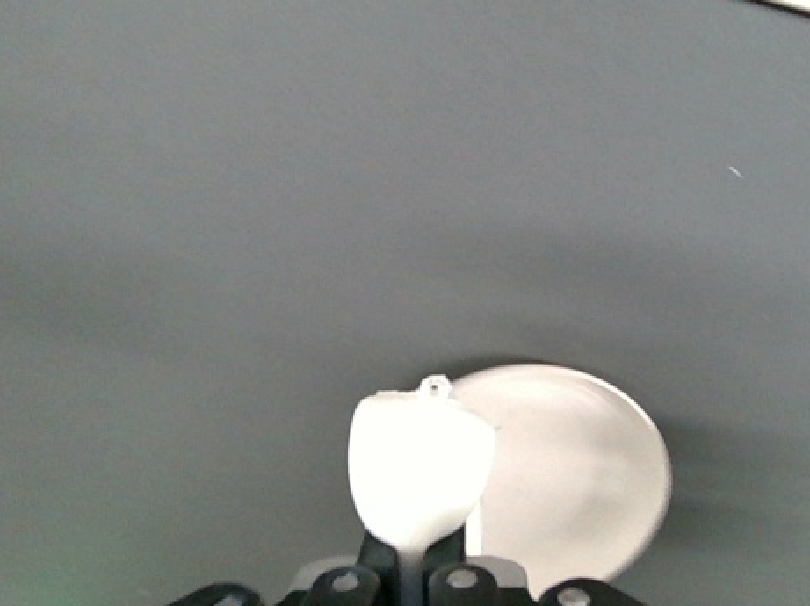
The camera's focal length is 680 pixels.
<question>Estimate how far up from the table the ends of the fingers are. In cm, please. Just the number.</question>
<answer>27.7</answer>
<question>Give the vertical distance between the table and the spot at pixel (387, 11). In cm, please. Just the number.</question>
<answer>0.0</answer>
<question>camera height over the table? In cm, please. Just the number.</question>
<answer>40.8</answer>
